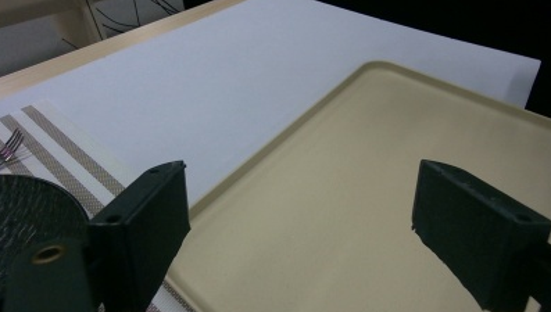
Depth reading at point (34, 290)? Tell me briefly.
5.0 cm.

Which lies at a shorter distance from the camera: point (407, 219) or point (469, 85)? Tell me briefly.
Point (407, 219) is nearer the lens.

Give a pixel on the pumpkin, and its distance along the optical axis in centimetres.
No pumpkin in view, so I can't say.

Of the tray at (344, 218) and point (136, 54), which one is farther from the camera? Tell me briefly.
It's point (136, 54).

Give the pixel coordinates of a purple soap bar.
I can't find the purple soap bar in this picture.

